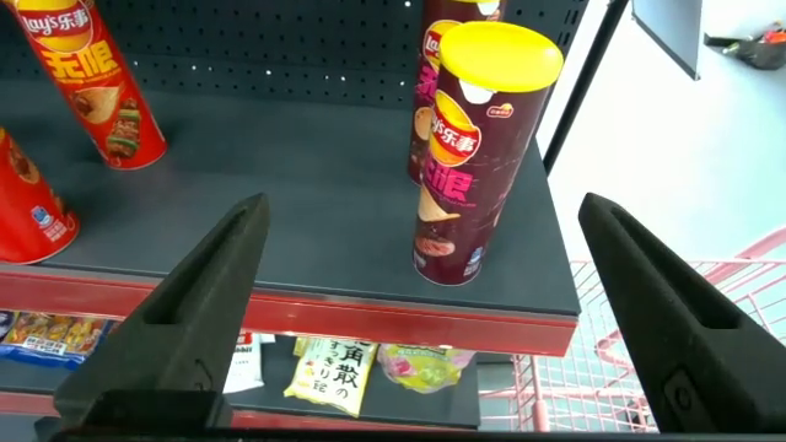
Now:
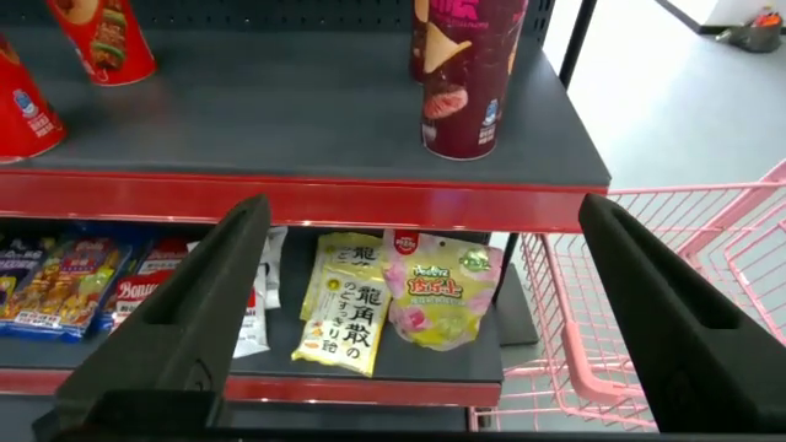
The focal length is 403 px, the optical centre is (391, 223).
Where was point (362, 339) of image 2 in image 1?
[351, 380]
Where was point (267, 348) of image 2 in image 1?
[261, 383]
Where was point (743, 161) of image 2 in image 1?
[735, 185]
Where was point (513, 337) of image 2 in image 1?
[497, 357]
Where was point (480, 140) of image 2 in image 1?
[465, 273]
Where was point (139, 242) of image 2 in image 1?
hidden
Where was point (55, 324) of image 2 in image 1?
[61, 351]
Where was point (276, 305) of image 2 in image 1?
[272, 340]
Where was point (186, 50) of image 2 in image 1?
[194, 122]
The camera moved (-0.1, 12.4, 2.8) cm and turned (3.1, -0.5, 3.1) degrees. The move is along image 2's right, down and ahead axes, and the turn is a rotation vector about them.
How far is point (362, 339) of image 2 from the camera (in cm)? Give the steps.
Match in image 1: (351, 380)
Lens distortion: small
Corrected for the turn = (351, 380) rotated by (-3.1, 0.5, -3.1) degrees = (363, 407)
Disparity in y = 407 − 339 = 68 px
Pixels from centre = 407 − 223 = 184 px
Depth = (focal length × move down − pixels from centre × move ahead) / disparity = (403 × 12.4 − 184 × 2.8) / 68 = (4997.2 − 515.2) / 68 = 4482 / 68 = 65.9 cm
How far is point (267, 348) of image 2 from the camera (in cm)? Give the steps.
Match in image 1: (261, 383)
Lens distortion: small
Corrected for the turn = (261, 383) rotated by (-3.1, 0.5, -3.1) degrees = (271, 415)
Disparity in y = 415 − 348 = 67 px
Pixels from centre = 415 − 223 = 192 px
Depth = (focal length × move down − pixels from centre × move ahead) / disparity = (403 × 12.4 − 192 × 2.8) / 67 = (4997.2 − 537.6) / 67 = 4459.6 / 67 = 66.6 cm
